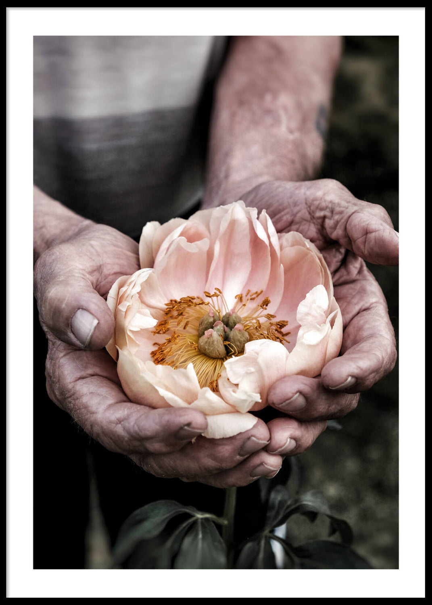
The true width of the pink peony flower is 120 millimetres.
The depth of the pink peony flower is 473 millimetres.
